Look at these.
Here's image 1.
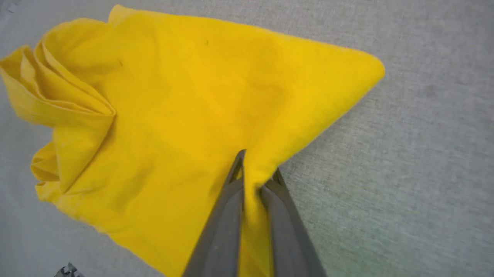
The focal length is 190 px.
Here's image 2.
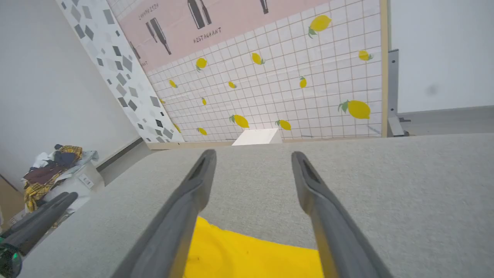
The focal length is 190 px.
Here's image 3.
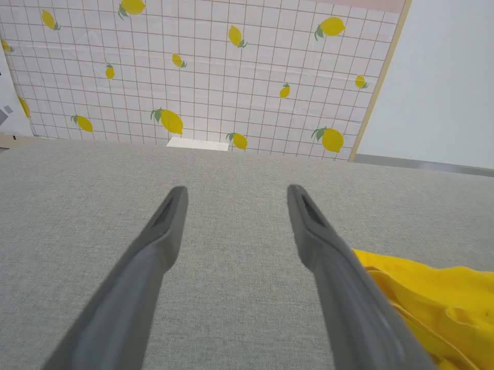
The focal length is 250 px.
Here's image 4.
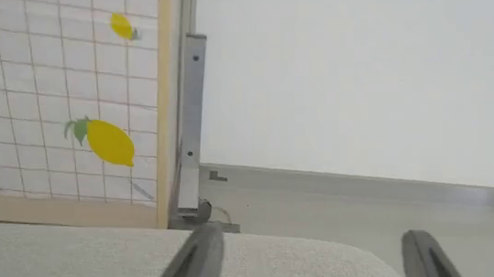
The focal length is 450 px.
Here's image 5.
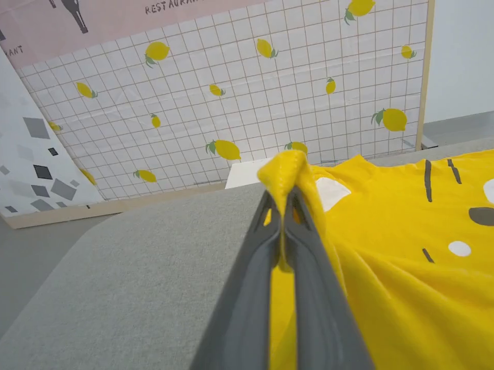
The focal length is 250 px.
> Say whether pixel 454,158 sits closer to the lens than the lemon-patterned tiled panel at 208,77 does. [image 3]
no
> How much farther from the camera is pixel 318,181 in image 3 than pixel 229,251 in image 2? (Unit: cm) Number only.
14.5
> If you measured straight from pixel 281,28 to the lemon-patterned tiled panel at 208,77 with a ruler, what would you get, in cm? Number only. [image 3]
26.7
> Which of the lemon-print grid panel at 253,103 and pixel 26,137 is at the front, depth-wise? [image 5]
lemon-print grid panel at 253,103
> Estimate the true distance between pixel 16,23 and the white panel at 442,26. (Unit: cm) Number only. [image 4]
80.5
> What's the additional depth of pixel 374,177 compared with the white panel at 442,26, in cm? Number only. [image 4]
17.4
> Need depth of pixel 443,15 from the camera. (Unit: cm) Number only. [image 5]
74.4
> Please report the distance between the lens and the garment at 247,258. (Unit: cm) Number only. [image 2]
21.4
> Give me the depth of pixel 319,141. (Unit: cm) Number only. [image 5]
87.5
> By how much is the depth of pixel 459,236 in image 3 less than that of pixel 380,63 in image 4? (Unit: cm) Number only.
69.7
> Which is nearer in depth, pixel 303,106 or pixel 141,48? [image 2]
pixel 303,106
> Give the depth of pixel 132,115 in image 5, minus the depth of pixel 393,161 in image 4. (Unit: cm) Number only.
-23.0
